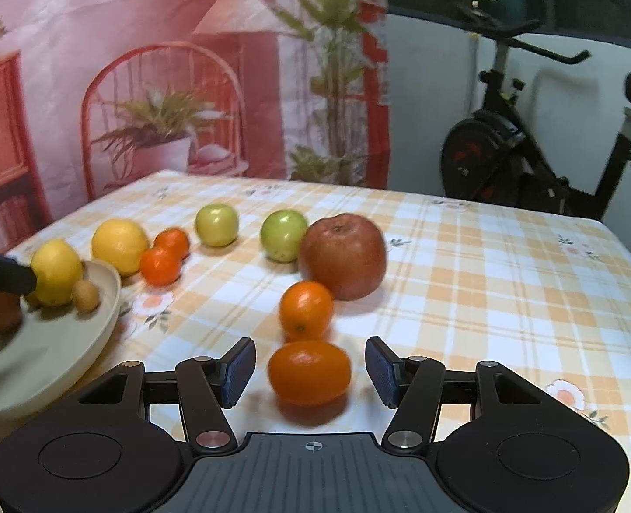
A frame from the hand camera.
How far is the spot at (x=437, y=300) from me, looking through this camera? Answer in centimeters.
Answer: 23.4 centimeters
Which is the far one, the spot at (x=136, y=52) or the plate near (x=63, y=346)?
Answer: the spot at (x=136, y=52)
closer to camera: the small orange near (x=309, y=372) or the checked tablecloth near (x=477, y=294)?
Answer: the small orange
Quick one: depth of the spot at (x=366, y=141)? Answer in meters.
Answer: 0.989 meters
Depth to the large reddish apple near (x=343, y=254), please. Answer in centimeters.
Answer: 21.7 centimeters
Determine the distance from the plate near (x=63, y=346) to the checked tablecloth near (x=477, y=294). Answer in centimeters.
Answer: 33.3 centimeters
